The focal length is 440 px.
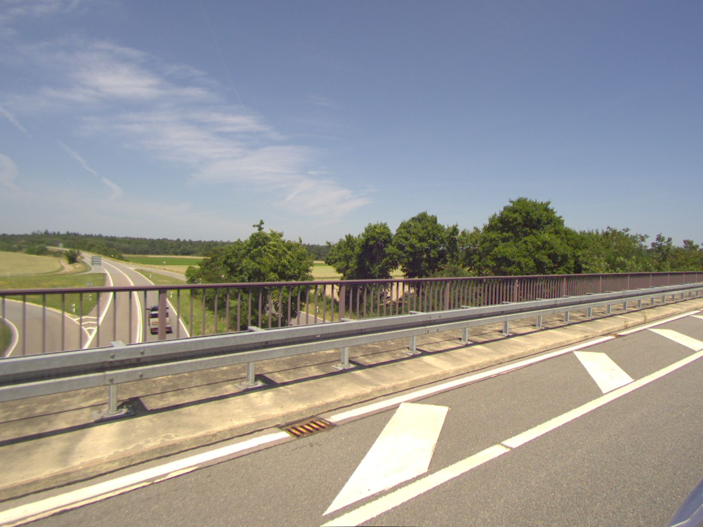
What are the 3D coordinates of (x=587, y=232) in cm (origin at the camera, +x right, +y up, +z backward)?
(2221, 282, -4010)

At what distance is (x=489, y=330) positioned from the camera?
844 centimetres

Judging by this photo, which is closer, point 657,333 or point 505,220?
point 657,333

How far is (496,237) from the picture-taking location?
1618 inches

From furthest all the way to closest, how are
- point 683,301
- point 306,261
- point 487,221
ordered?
point 487,221 > point 306,261 > point 683,301

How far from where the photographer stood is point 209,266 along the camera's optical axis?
54012mm

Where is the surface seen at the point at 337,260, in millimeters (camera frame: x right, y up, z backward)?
(-1872, 479, -60374)

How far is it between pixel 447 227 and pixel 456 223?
4.66 m

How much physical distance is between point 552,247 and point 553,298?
30936mm

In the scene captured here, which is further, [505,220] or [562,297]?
[505,220]

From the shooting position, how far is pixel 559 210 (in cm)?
4335

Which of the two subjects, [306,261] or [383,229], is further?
[383,229]

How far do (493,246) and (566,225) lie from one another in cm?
722

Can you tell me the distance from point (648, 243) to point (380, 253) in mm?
29121

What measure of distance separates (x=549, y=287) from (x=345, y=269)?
53488 millimetres

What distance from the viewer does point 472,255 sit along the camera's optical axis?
4749 centimetres

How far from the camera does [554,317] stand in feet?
34.1

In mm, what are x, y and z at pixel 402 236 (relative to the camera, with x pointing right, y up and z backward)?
(5939, 2947, -50185)

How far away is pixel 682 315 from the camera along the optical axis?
40.3ft

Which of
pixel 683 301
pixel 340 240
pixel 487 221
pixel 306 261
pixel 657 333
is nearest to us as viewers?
pixel 657 333

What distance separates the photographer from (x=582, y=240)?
3945 centimetres

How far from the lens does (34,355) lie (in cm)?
3334

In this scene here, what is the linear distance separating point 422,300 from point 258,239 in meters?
30.3
